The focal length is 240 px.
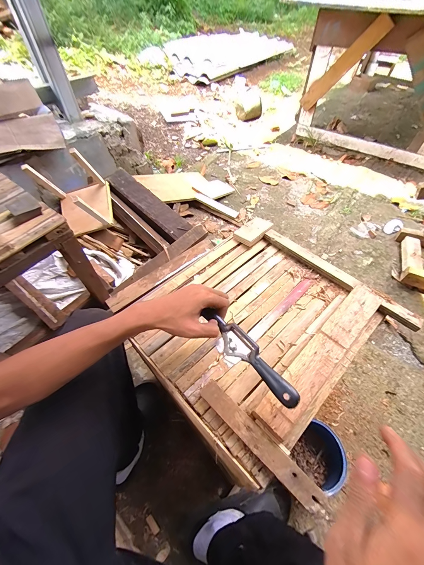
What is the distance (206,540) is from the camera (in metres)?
0.494

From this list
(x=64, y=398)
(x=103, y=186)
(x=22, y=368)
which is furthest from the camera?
(x=103, y=186)

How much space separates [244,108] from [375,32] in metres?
0.924

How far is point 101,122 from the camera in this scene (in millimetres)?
1183

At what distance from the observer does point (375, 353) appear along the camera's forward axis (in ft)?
2.827

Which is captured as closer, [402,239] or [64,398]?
[64,398]

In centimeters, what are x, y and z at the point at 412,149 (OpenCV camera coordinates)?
(127.8, -84.7, 154.8)

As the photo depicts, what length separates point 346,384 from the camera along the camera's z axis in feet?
2.596

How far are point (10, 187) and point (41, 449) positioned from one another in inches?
23.98

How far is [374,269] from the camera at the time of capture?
43.27 inches

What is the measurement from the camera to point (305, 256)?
56.8cm

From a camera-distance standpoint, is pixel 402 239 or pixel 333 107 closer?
pixel 402 239

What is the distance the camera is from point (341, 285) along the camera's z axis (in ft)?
1.753

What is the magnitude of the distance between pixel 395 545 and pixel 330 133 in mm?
2136

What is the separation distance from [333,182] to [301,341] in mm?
1438

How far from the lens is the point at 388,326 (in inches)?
37.57

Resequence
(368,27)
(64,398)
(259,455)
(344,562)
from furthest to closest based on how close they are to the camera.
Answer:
1. (368,27)
2. (64,398)
3. (259,455)
4. (344,562)

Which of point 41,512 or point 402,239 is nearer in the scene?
point 41,512

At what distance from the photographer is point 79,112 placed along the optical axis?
1.186 meters

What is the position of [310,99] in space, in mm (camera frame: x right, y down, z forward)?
(667, -1243, 1648)

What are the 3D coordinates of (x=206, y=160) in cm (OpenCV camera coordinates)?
(-3.9, -84.5, 169.0)

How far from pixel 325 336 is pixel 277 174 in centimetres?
143.0

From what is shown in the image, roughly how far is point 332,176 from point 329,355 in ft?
5.053
